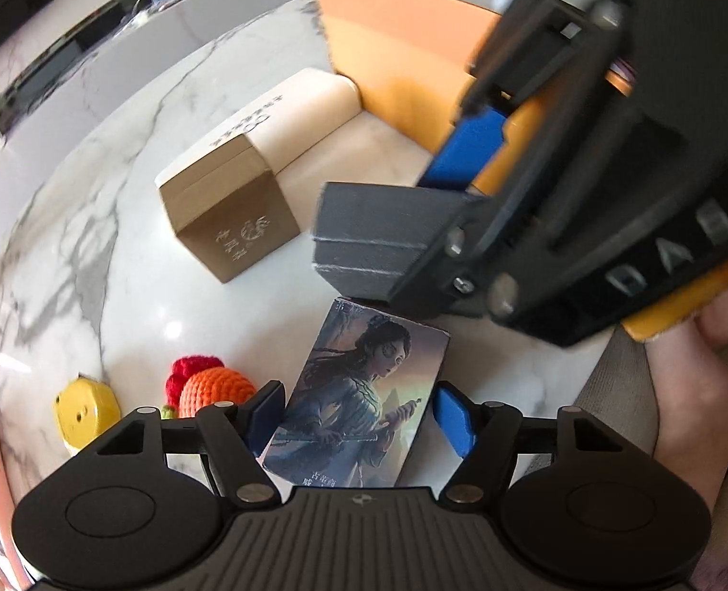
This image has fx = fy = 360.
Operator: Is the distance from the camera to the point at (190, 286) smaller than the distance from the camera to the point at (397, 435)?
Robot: no
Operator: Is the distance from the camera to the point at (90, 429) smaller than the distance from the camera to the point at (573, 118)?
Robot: no
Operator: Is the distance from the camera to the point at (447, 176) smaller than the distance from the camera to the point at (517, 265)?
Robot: no
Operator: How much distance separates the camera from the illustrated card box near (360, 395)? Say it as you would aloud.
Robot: one hundred forty-one millimetres
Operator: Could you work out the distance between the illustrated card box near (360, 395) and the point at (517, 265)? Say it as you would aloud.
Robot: one hundred two millimetres
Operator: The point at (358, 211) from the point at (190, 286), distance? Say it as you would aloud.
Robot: one hundred forty-one millimetres
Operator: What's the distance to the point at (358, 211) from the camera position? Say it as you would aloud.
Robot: one hundred twenty-one millimetres
